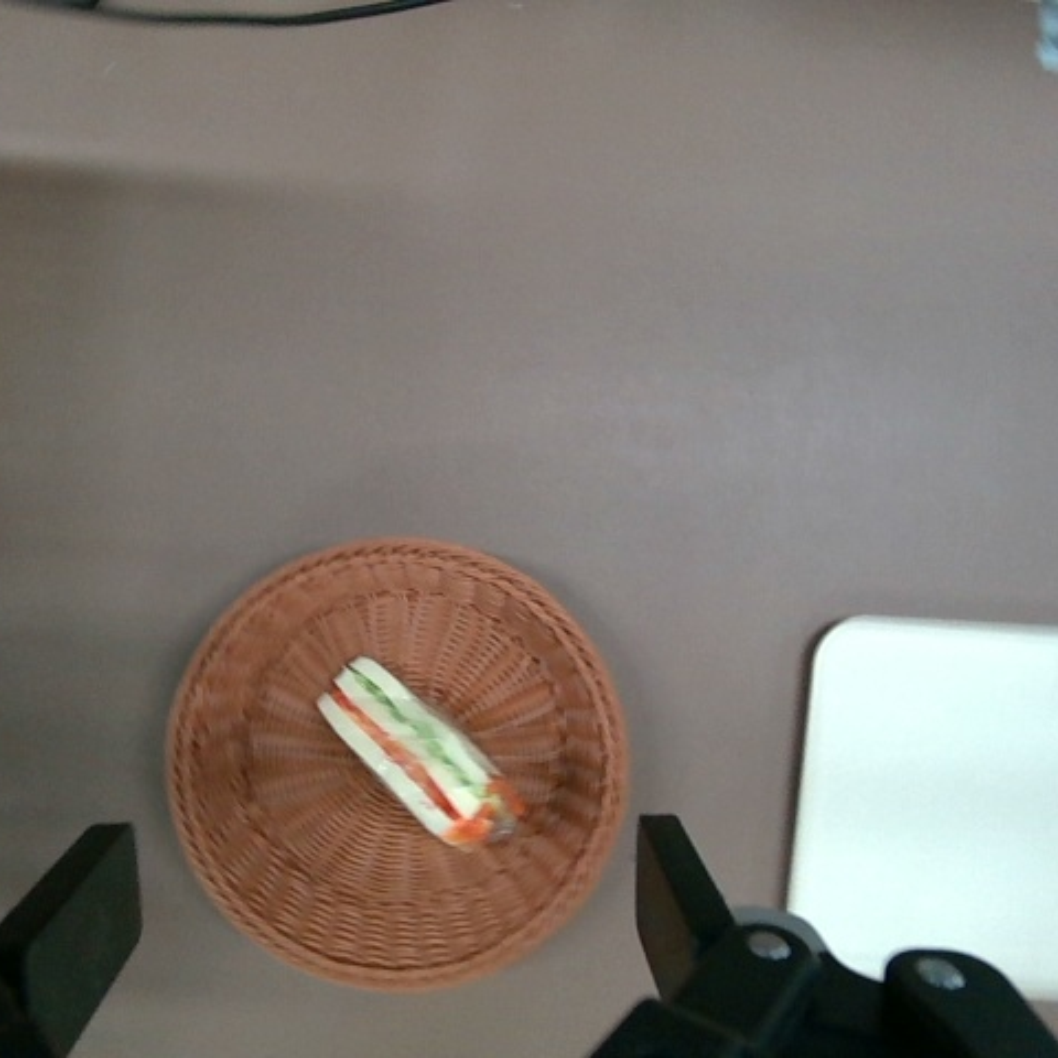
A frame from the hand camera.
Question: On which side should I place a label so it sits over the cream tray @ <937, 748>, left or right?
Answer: right

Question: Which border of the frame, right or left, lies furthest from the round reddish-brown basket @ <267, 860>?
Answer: right

